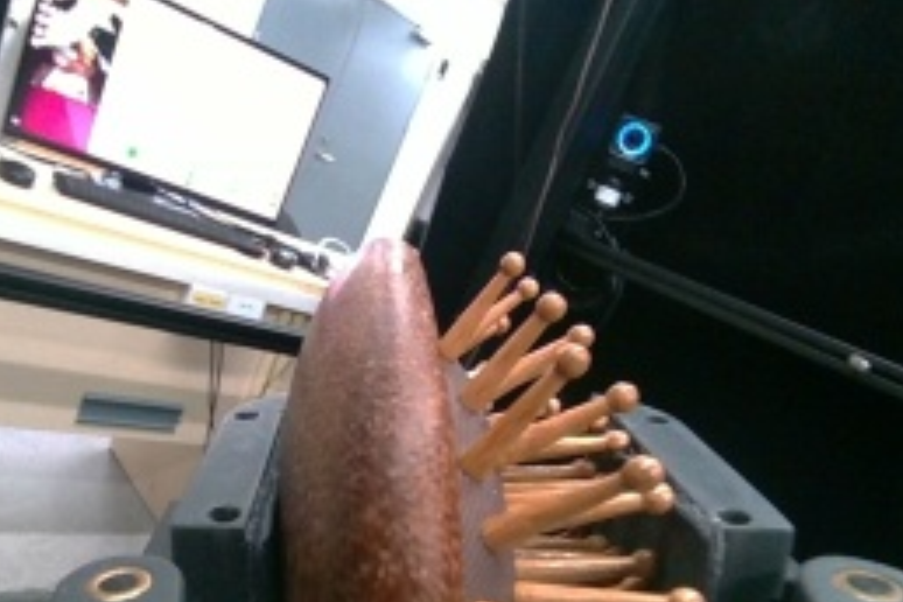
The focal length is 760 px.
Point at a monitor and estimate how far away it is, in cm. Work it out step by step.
Pixel: (148, 92)
Edge pixels: (22, 45), (303, 142)
Size in pixels = sqrt((303 - 22)^2 + (142 - 45)^2) = 297 px
Physical size: about 60.6 cm
Distance = focal length * physical size / size in pixels = 760 * 60.6 / 297 = 155.1 cm
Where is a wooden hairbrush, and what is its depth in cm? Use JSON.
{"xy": [449, 495], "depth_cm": 7.6}
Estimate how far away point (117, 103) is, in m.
1.531
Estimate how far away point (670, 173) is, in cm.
135.6
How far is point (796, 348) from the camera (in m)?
1.105
